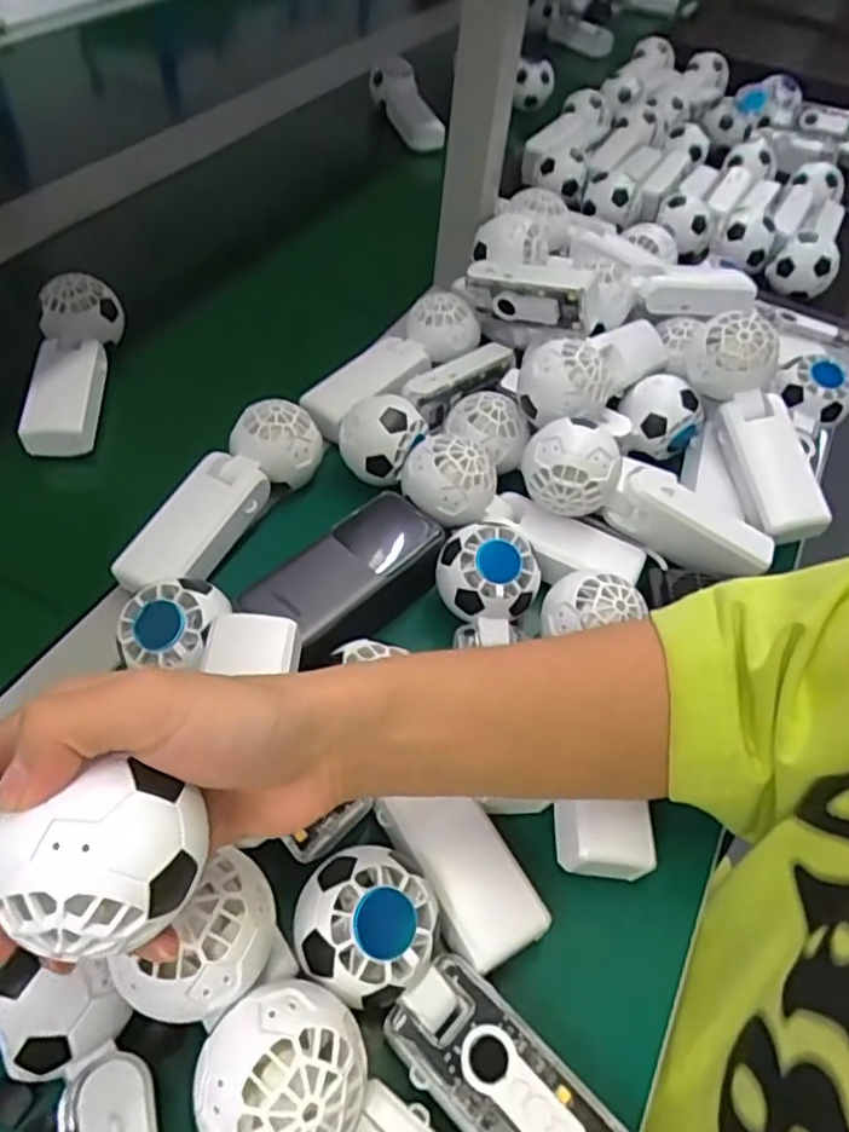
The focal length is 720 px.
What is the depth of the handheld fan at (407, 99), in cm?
93.6
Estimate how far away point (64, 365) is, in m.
0.524
